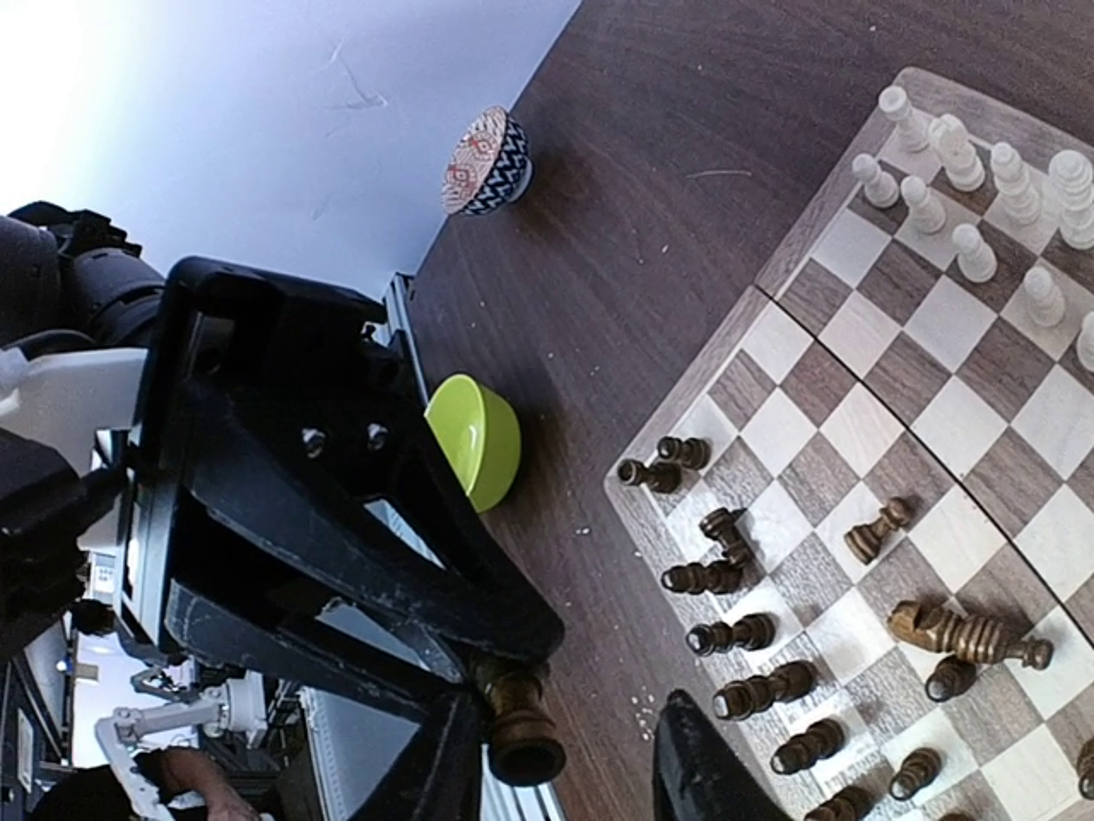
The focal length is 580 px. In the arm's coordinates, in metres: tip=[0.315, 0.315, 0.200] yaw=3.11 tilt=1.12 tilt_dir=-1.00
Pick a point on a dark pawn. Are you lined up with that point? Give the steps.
Dark pawn: pixel (814, 744)
Going straight down, the gripper lands at: (564, 717)
Gap right in the image ≈ -0.023 m (as if seen from straight overhead; perspective puts the point's pixel right of the landing spot)
Gap up in the image ≈ -0.033 m
Image right, in the arm's axes = (cos(yaw), sin(yaw)) = (cos(3.11), sin(3.11)) = (-1.000, 0.032)
Image up, in the arm's axes = (-sin(yaw), cos(yaw)) = (-0.032, -1.000)
Move = gap right * image right + gap up * image up = -0.023 * (-1.000, 0.032) + (-0.033) * (-0.032, -1.000) = (0.024, 0.032) m
Goal = tip + move = (0.315, 0.315) + (0.024, 0.032) = (0.339, 0.347) m
Distance to move = sqrt(0.024^2 + 0.032^2) = 0.040 m
Lined up (within 0.02 m)? 0.040 >= 0.02, so no
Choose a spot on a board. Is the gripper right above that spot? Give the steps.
Board: pixel (867, 377)
Going straight down, the gripper lands at: (564, 717)
Gap right in the image ≈ 0.015 m
Gap up in the image ≈ 0.111 m
Image right, in the arm's axes = (cos(yaw), sin(yaw)) = (cos(3.11), sin(3.11)) = (-1.000, 0.032)
Image up, in the arm's axes = (-sin(yaw), cos(yaw)) = (-0.032, -1.000)
Move = gap right * image right + gap up * image up = 0.015 * (-1.000, 0.032) + 0.111 * (-0.032, -1.000) = (-0.019, -0.111) m
Goal = tip + move = (0.315, 0.315) + (-0.019, -0.111) = (0.296, 0.204) m
Distance to move = sqrt((-0.019)^2 + (-0.111)^2) = 0.113 m
Lined up (within 0.02 m)? 0.113 >= 0.02, so no
